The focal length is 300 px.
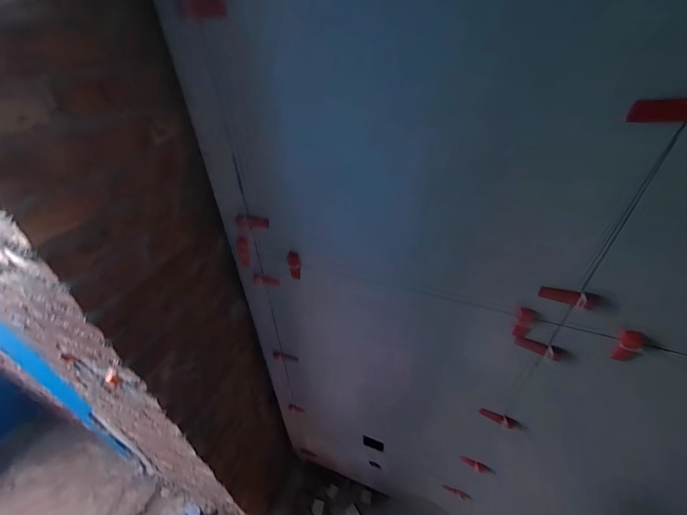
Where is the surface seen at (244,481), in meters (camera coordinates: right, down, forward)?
(-0.344, 0.778, 1.056)

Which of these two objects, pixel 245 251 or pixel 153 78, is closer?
pixel 153 78

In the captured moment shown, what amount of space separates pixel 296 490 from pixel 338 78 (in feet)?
5.216

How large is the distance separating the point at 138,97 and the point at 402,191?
554 mm

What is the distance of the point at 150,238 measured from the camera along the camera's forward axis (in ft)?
1.802

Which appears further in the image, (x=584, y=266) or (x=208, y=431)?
(x=208, y=431)

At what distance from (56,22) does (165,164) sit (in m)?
0.212

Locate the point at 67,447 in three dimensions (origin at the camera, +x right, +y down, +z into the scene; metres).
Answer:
(-1.317, 0.907, 1.449)

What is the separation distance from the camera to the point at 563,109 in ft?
1.632

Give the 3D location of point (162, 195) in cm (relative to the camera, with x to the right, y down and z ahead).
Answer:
(-32.8, -11.3, 55.1)

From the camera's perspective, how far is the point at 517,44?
58.9 cm

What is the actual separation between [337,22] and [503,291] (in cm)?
72.8

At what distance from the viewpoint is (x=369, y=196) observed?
2.672ft

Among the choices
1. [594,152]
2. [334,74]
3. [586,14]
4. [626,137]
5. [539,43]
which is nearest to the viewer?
[626,137]

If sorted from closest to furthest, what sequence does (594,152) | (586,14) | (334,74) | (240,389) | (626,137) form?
(626,137) < (594,152) < (586,14) < (334,74) < (240,389)

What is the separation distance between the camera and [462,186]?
0.648 metres

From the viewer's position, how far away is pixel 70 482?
137.9 centimetres

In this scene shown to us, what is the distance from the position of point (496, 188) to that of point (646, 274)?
1.096 ft

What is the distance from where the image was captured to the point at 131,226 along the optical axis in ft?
1.669

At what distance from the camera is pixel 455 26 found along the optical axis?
2.176ft

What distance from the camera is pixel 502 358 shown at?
2.360 feet

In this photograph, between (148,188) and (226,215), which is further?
(226,215)

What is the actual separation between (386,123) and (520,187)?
0.383 metres
